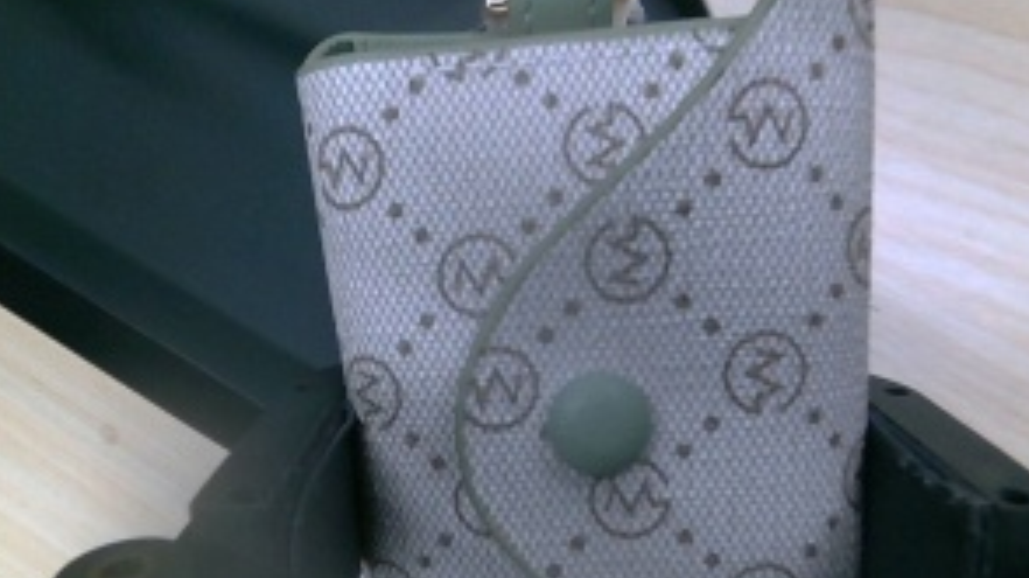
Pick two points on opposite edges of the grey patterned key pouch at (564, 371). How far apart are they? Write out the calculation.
Physical span ~ 5.3 cm
Opposite edges: (348, 371), (866, 371)
Apparent span = 866 - 348 = 518 px
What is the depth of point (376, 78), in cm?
7.0
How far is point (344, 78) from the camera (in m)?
0.07
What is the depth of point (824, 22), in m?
0.07
